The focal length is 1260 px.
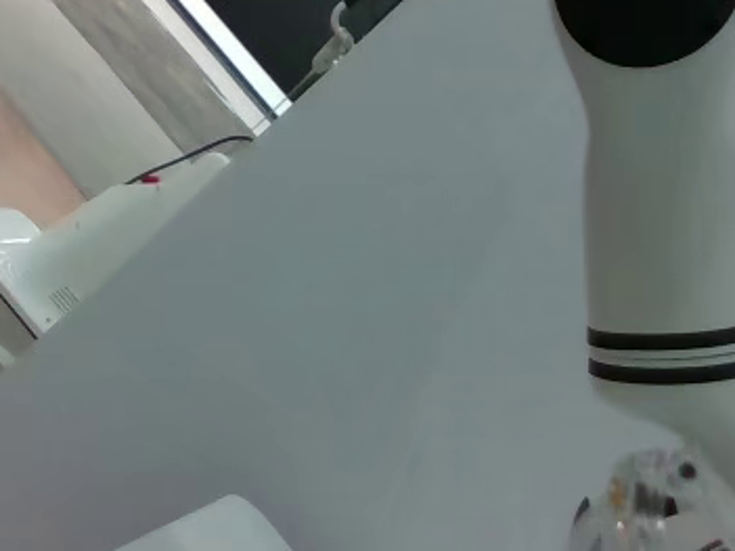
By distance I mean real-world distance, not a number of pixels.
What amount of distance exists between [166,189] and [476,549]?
1.532m

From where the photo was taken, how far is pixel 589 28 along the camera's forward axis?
38.7 centimetres

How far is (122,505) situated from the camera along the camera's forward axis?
83.5cm

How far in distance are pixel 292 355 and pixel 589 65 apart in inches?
17.71

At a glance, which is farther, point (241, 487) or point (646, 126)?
point (241, 487)

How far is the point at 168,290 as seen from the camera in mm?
832

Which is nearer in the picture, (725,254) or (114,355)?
(725,254)

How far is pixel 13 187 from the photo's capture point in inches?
146.47

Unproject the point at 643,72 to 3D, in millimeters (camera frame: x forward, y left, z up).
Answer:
(384, -82, 60)

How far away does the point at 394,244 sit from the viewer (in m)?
0.796

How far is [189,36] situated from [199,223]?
429.2 centimetres

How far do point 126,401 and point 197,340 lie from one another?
2.57 inches

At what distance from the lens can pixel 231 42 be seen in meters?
4.977

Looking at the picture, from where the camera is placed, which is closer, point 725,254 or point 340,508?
point 725,254

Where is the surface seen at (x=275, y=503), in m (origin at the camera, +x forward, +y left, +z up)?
(0.810, 0.059, -0.147)

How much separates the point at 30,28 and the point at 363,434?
4275 millimetres

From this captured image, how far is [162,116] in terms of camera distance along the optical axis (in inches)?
196.57

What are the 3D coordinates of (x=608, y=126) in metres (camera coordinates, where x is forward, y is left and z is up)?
(0.394, -0.074, 0.045)

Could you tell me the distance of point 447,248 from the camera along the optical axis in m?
0.788

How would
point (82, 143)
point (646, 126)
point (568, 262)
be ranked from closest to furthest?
1. point (646, 126)
2. point (568, 262)
3. point (82, 143)

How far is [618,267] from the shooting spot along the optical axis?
401mm

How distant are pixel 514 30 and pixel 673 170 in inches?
16.18

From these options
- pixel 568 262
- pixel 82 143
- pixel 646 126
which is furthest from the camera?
pixel 82 143
